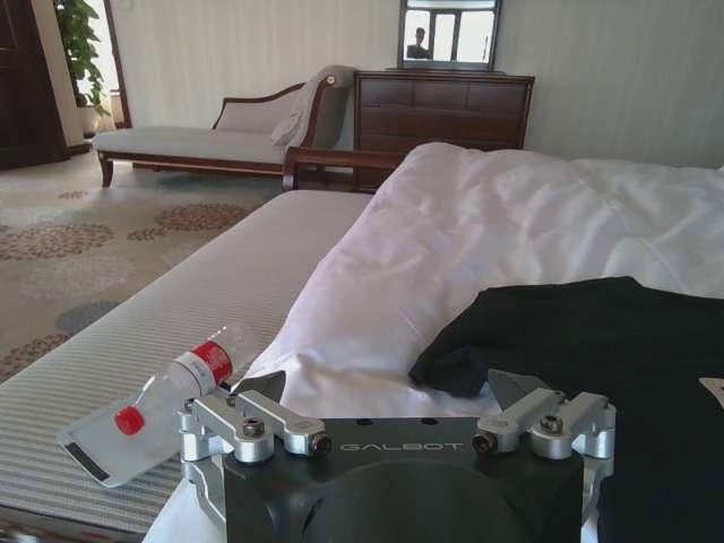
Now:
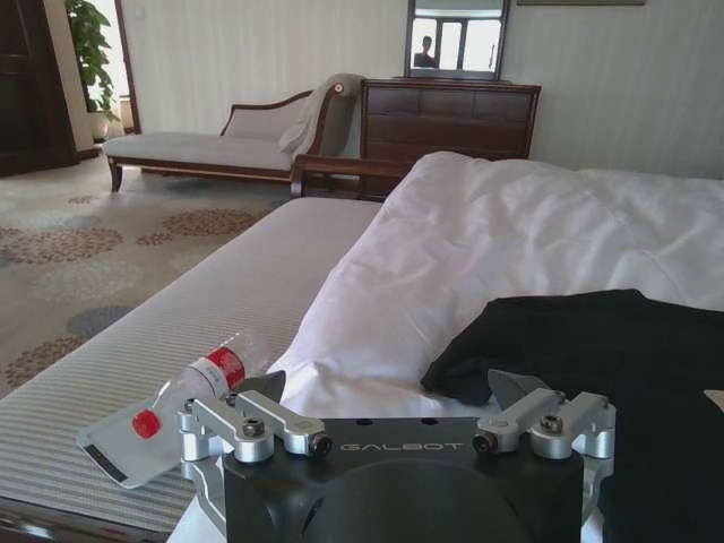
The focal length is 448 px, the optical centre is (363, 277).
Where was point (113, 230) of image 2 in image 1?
[104, 225]
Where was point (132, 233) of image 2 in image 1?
[124, 229]
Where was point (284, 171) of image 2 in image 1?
[276, 164]
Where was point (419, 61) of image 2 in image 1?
[412, 53]
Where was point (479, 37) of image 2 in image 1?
[472, 29]
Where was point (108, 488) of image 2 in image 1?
[89, 487]
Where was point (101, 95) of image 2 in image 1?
[90, 89]
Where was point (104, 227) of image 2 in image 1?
[95, 223]
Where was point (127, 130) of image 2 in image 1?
[117, 125]
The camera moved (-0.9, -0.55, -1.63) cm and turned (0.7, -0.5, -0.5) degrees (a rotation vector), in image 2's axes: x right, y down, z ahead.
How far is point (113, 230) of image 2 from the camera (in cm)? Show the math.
Same point in image 1: (104, 225)
Lens distortion: small
With the camera's turn undone = (104, 225) rotated by (-0.7, 0.5, 0.5) degrees = (110, 229)
Disparity in x = 110 − 113 = -3 px, too small to triangulate
Estimated depth ≈ 263.6 cm
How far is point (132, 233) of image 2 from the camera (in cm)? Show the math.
Same point in image 1: (124, 229)
Lens distortion: small
With the camera's turn undone = (124, 229) rotated by (-0.7, 0.5, 0.5) degrees = (130, 233)
Disparity in x = 130 − 132 = -2 px, too small to triangulate
Estimated depth ≈ 258.8 cm
